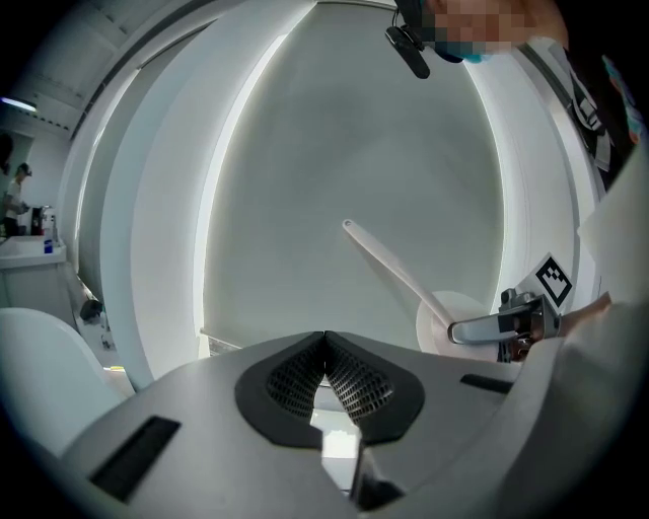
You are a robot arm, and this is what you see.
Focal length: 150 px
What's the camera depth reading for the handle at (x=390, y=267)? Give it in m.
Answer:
0.299 m
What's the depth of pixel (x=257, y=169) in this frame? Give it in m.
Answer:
0.299 m
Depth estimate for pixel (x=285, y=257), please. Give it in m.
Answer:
0.313 m
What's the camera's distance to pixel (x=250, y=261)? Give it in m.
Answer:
0.318 m
